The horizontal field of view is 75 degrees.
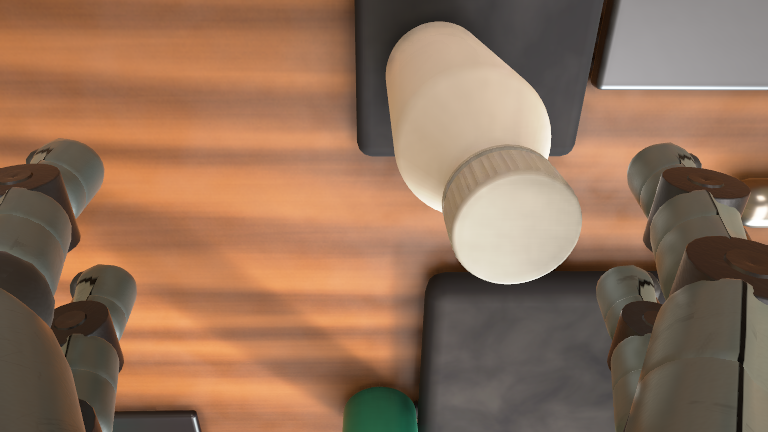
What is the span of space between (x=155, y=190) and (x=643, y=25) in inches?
11.80

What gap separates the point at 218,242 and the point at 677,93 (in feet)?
0.992

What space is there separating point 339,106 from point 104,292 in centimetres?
19.1

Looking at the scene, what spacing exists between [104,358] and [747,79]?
0.332 m

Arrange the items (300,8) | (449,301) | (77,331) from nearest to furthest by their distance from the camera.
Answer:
(77,331), (300,8), (449,301)

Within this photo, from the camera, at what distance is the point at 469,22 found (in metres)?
0.258

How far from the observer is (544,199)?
4.58 inches

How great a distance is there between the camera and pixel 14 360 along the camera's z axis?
0.187 ft

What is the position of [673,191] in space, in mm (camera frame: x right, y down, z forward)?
(59, -5, 101)

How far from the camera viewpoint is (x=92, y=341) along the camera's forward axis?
4.46 inches

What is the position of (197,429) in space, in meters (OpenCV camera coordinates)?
(-0.154, 0.177, 0.414)

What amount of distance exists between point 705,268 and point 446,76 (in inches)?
4.09

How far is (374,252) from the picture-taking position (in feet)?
1.130

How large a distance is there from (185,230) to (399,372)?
19.6 cm

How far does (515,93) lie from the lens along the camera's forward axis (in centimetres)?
15.4

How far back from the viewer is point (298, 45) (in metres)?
0.278

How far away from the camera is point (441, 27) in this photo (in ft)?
0.769

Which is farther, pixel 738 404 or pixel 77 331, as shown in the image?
pixel 77 331

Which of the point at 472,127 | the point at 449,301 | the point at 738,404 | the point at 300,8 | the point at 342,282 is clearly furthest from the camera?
the point at 342,282

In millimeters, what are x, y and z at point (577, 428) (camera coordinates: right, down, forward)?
(152, 167, 394)

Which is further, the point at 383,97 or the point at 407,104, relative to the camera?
the point at 383,97

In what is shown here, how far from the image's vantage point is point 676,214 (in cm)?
9.5

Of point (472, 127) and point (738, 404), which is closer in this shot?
point (738, 404)
